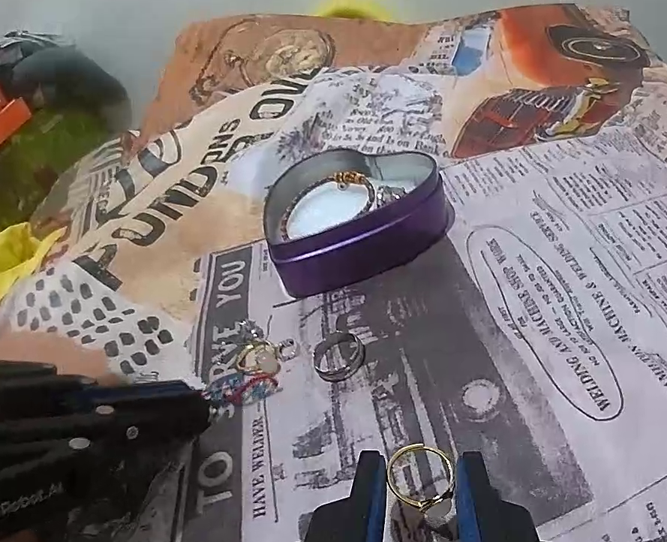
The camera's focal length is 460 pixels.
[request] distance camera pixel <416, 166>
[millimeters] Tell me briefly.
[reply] It's about 249 mm away.
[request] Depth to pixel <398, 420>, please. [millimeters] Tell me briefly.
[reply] Roughly 153 mm from the viewpoint.
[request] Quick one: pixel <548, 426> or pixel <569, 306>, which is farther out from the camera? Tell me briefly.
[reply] My answer is pixel <569, 306>.
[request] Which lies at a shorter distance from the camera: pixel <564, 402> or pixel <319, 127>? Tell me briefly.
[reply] That's pixel <564, 402>.
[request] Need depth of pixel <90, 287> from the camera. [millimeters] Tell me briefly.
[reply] Pixel <90, 287> sits about 260 mm away.
